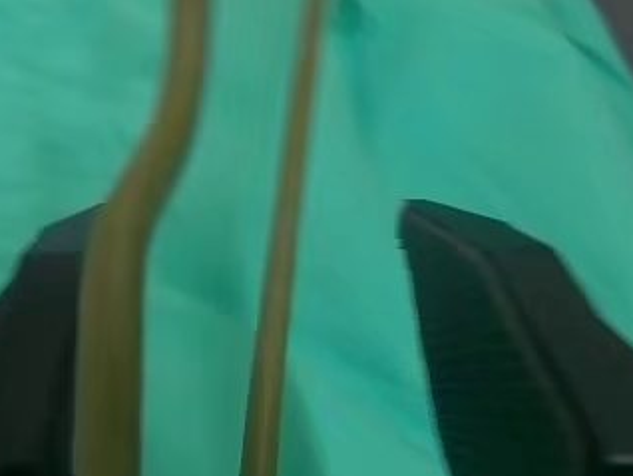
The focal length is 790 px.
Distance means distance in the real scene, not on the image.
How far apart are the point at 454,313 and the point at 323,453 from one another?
0.059 meters

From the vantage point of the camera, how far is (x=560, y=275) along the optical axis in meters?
0.082

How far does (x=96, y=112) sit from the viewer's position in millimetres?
182

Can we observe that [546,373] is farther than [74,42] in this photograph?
No

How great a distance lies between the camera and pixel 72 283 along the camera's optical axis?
0.247 feet

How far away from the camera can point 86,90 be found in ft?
0.609

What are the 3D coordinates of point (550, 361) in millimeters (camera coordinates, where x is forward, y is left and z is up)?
(72, -20, -10)

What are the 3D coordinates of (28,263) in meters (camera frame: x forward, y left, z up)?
(0.078, 0.029, -0.003)

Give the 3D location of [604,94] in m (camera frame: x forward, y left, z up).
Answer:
(0.202, -0.070, 0.036)

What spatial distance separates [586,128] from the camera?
0.192m

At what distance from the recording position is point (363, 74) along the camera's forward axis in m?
0.196

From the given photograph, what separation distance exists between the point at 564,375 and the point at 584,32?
0.169m

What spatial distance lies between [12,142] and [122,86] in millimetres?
30

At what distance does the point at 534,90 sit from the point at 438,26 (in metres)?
0.030

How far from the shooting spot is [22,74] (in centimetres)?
18.8

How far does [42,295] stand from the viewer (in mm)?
74

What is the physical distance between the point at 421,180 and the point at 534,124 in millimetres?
31

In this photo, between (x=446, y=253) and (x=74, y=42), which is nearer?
(x=446, y=253)

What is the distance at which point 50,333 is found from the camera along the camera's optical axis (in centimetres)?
7.0

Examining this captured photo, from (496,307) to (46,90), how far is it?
0.142 m
